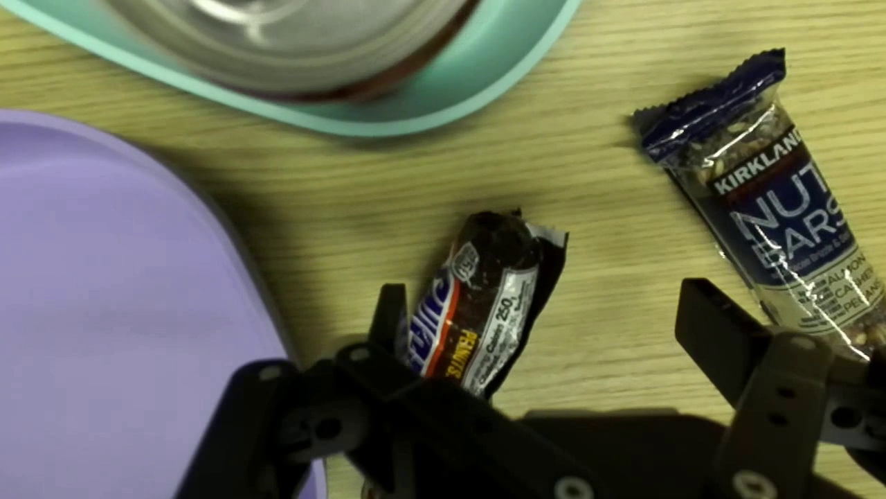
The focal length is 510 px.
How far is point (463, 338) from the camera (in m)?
0.154
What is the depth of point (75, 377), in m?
0.178
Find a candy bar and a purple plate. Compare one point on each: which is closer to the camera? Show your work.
Candy bar: pixel (477, 299), depth ≈ 15.1 cm
Purple plate: pixel (117, 299), depth ≈ 17.2 cm
Comparison: 15.1 < 17.2
Closer to the camera: candy bar
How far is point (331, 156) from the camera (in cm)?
16.5
